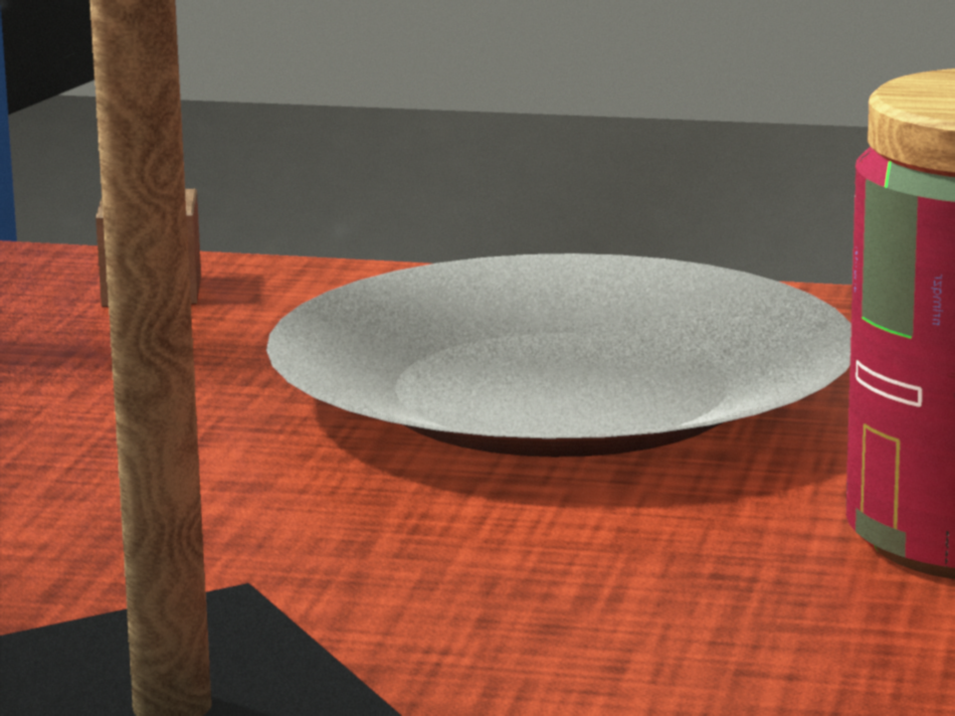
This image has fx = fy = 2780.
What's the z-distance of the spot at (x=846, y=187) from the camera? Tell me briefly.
Looking through the camera, the spot at (x=846, y=187) is about 472 centimeters away.
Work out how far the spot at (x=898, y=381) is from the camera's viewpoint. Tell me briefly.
Relative to the camera, the spot at (x=898, y=381) sits at a depth of 75 centimeters.
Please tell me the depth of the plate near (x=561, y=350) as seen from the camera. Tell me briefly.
From the viewpoint of this photo, the plate near (x=561, y=350) is 94 centimeters away.
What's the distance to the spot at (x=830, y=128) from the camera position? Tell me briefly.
The depth of the spot at (x=830, y=128) is 512 centimeters.
